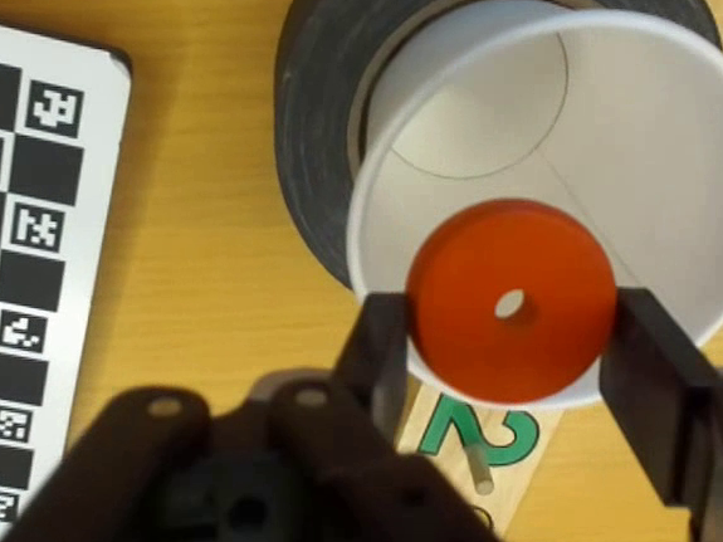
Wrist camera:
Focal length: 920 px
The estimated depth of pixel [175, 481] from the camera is 10.8 cm.
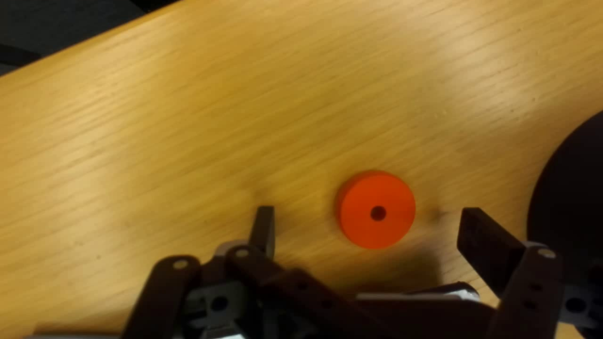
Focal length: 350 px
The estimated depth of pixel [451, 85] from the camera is 16.0 cm.
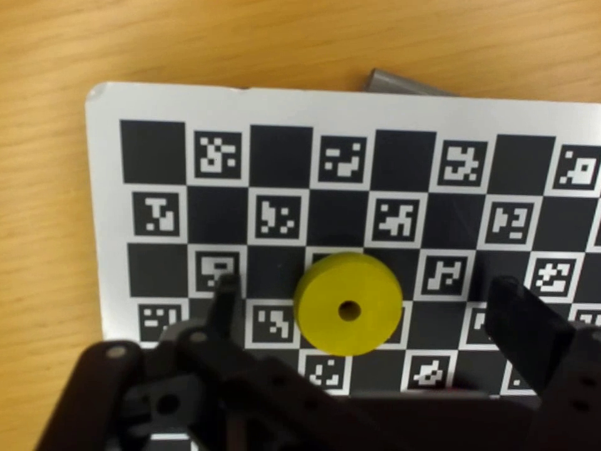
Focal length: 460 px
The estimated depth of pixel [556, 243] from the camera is 16.6 cm.
